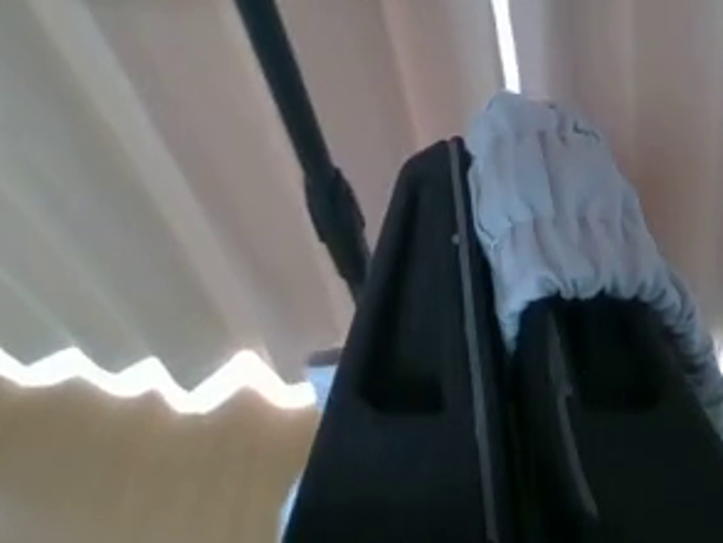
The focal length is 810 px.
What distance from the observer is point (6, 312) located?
1348mm

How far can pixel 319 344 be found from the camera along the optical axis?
1.272 m

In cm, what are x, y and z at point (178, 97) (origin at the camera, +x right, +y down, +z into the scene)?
(-19.5, -18.9, 86.4)

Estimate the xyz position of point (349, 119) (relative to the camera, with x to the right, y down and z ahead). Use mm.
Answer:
(-13, -166, 861)

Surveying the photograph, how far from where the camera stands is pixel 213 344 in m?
1.353

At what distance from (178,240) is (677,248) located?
65.0 centimetres

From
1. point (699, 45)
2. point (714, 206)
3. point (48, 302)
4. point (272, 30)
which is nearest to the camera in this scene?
point (272, 30)

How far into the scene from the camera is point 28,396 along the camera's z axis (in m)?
1.515

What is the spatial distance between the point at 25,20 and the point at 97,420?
2.679ft

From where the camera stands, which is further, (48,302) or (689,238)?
(48,302)

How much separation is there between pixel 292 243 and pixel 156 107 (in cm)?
27.2

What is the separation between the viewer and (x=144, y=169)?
3.249ft

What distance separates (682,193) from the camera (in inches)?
34.24

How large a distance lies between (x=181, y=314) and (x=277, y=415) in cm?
24.1

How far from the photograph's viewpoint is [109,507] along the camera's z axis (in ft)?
4.447

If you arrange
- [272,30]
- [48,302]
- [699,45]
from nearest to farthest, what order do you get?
[272,30]
[699,45]
[48,302]

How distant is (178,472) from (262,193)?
588 mm

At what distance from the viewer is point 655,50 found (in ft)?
2.410

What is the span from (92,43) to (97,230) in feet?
1.128

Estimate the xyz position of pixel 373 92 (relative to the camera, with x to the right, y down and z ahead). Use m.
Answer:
(0.013, -0.190, 0.835)

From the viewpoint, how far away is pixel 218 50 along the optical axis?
80.1 centimetres

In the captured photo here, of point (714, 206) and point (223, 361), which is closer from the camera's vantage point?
point (714, 206)

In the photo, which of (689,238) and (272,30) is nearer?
(272,30)
